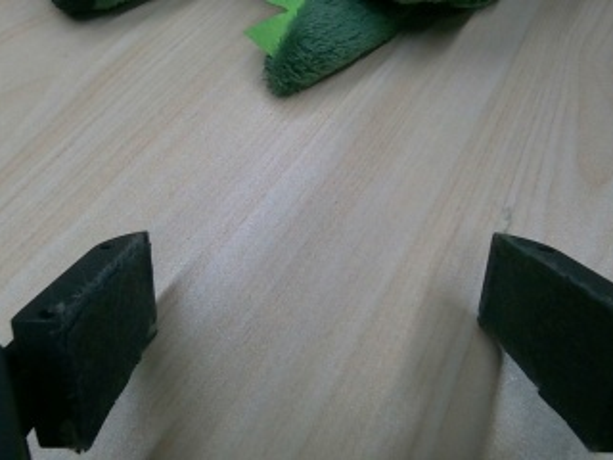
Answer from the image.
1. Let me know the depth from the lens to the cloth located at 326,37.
0.131 m
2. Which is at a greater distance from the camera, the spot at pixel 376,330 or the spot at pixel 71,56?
the spot at pixel 71,56
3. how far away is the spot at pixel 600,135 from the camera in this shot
0.136 m
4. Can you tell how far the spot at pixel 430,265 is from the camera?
0.112 m
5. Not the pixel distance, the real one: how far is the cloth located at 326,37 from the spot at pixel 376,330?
0.090 m
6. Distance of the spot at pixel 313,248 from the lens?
0.113 m
